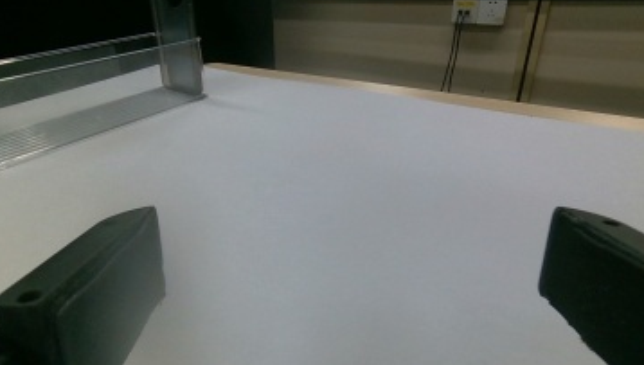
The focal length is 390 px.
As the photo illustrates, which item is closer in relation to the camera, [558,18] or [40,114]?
[40,114]

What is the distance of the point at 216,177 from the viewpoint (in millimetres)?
315

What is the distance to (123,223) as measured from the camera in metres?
0.08

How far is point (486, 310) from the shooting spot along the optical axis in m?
0.18

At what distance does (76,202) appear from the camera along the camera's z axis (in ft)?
0.95

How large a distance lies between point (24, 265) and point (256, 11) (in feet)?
4.53

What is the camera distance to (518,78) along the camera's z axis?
1.39 meters

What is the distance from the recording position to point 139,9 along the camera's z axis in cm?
104.4

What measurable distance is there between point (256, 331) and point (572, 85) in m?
1.50

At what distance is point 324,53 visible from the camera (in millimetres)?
1711

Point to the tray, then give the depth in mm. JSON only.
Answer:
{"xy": [60, 114], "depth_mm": 368}

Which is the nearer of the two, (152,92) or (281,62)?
(152,92)

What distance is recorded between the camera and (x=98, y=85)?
38.9 cm

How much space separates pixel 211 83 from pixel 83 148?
225 millimetres

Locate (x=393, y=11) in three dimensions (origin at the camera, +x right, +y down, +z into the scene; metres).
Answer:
(0.267, -0.643, 1.492)

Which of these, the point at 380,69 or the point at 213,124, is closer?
the point at 213,124

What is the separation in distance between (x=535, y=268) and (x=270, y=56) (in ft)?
4.95

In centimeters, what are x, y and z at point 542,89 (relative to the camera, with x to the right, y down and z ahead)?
(76.9, -32.6, 138.3)
